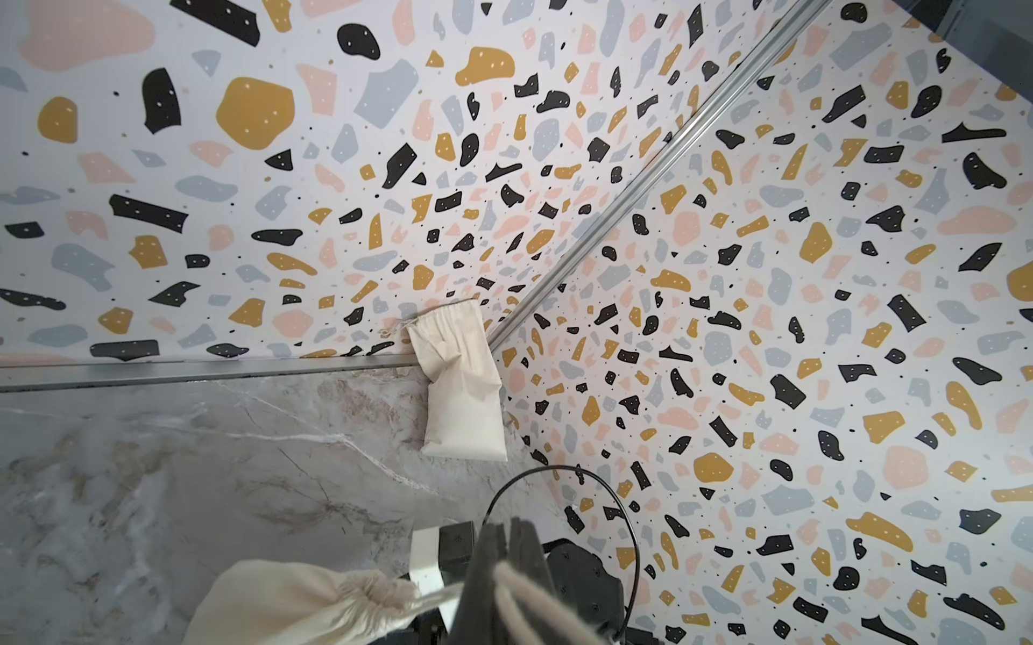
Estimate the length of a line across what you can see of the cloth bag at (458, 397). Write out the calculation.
True size ≈ 27.2 cm
Endpoints: (448, 305), (466, 458)
Size in the image = √((466 − 448)² + (458 − 305)²) = 154 px
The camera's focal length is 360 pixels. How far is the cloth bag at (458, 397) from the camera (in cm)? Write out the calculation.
Depth = focal length × true size / size in the image = 360 × 27.2 / 154 = 63.6 cm
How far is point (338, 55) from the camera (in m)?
0.32
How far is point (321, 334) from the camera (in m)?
0.58
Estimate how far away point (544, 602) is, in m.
0.06
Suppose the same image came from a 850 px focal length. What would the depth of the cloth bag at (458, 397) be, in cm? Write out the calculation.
Depth = focal length × true size / size in the image = 850 × 27.2 / 154 = 150.1 cm
